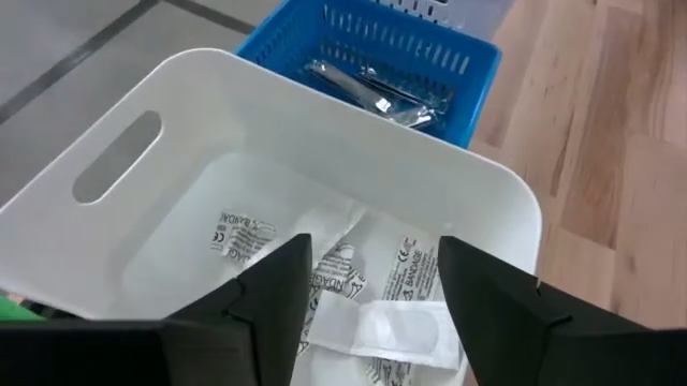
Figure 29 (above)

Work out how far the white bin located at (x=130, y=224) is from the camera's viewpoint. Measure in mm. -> About 192 mm.
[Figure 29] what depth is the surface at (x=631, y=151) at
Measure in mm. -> About 270 mm.
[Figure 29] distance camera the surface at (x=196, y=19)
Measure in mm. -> About 1528 mm.
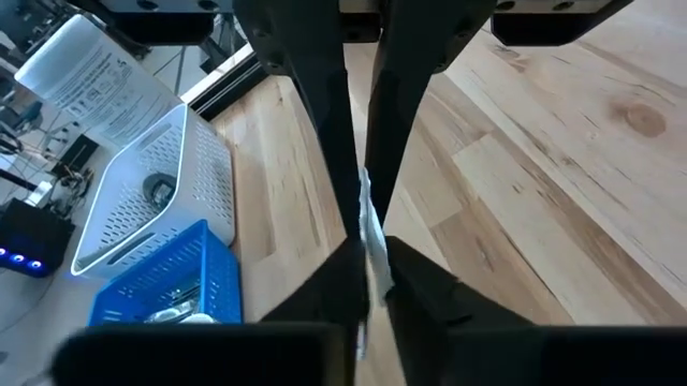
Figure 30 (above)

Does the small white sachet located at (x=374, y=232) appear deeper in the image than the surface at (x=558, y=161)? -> No.
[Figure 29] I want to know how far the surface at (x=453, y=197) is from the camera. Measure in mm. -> About 181 mm.
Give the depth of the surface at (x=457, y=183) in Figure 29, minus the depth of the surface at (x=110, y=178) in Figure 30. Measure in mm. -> -271 mm.
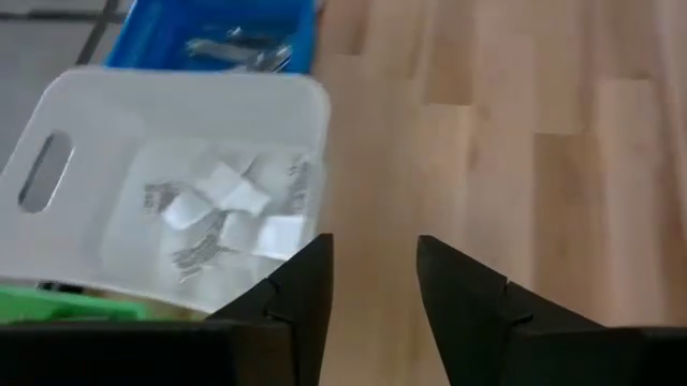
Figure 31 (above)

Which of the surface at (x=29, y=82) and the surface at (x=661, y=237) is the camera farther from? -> The surface at (x=29, y=82).
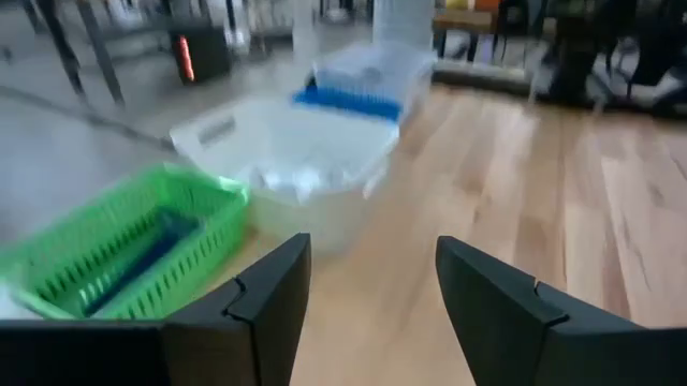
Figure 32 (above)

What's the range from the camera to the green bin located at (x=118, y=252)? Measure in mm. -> About 301 mm.
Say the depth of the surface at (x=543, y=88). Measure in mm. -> About 644 mm.
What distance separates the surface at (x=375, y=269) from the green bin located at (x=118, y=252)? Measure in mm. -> About 225 mm.
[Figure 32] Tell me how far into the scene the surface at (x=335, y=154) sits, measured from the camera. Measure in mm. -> About 406 mm.
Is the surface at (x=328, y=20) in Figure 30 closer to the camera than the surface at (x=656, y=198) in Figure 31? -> Yes.
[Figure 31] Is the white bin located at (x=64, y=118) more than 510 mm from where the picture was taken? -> No.
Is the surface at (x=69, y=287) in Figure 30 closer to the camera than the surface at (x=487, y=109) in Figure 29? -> No.
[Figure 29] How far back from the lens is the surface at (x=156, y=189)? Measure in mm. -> About 200 mm.
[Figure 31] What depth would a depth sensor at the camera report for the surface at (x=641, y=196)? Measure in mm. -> About 224 mm.
